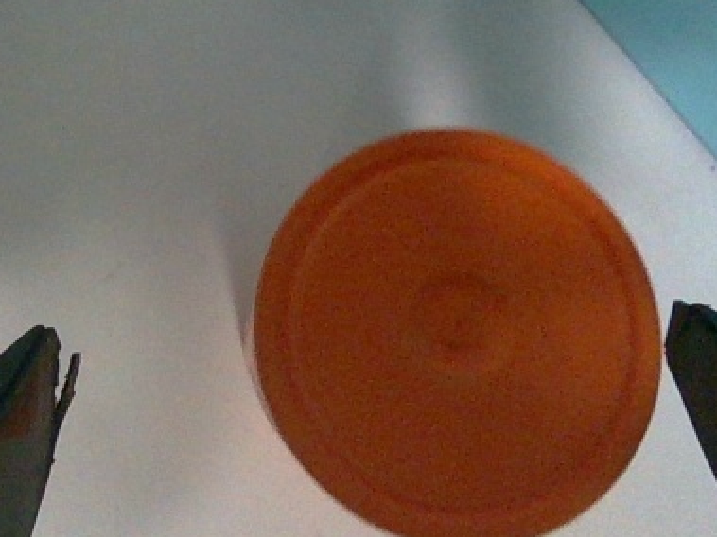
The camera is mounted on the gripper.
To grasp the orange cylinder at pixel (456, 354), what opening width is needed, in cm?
4.6
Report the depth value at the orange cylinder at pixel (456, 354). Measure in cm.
8.4
